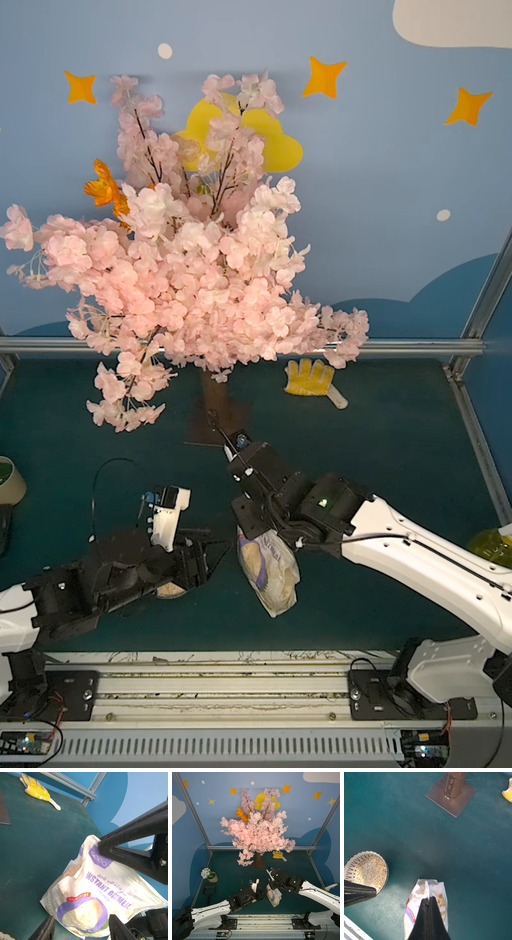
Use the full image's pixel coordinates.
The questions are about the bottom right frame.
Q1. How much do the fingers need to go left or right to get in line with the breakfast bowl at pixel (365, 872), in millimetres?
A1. 157 mm to the left.

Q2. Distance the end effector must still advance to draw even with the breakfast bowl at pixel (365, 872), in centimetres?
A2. Approx. 13.7 cm.

